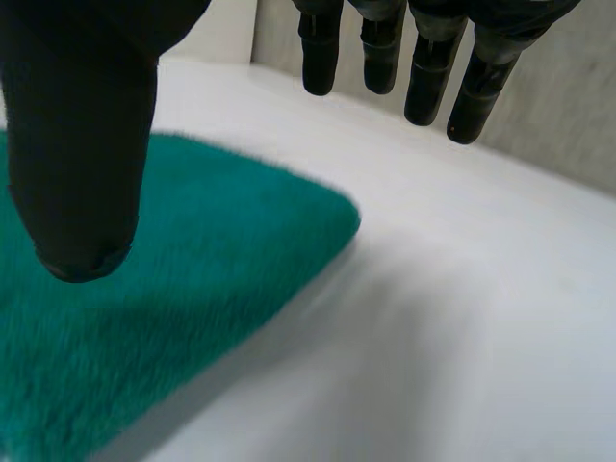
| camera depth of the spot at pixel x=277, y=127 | 47 cm |
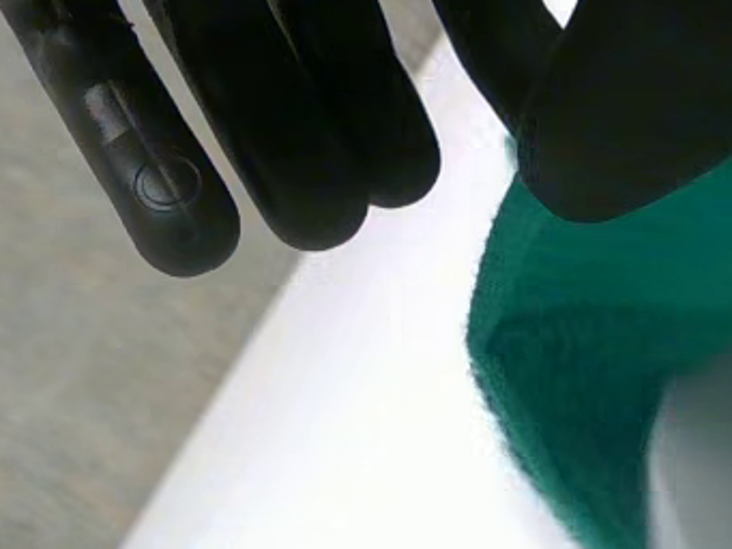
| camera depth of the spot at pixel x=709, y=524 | 24 cm |
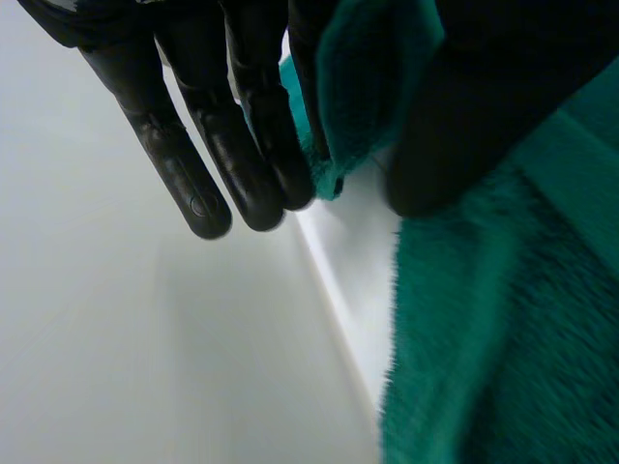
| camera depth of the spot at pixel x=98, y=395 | 25 cm |
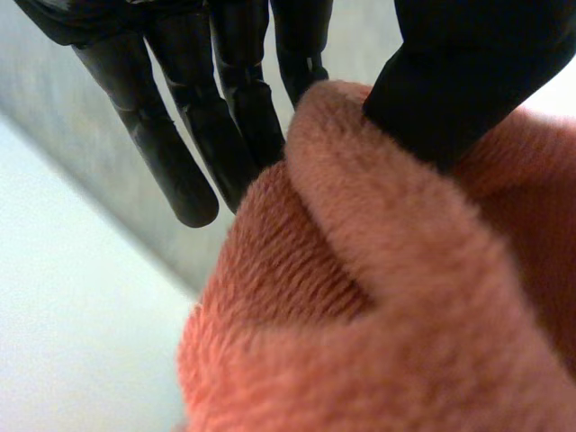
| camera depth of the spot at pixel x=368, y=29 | 53 cm |
